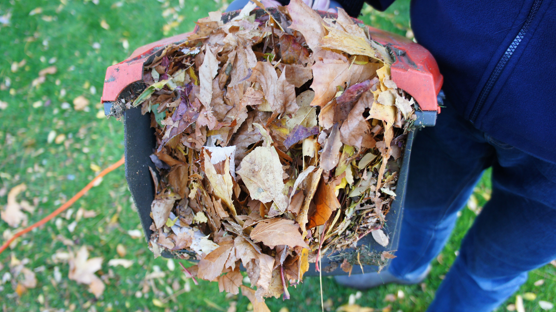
Distance (the dark shoe seen at (375, 279), the yellow leaf seen at (347, 43)): 626 mm
depth to the brown leaf seen at (337, 78): 421 mm
the yellow leaf seen at (347, 43) depth from viewpoint: 421 mm
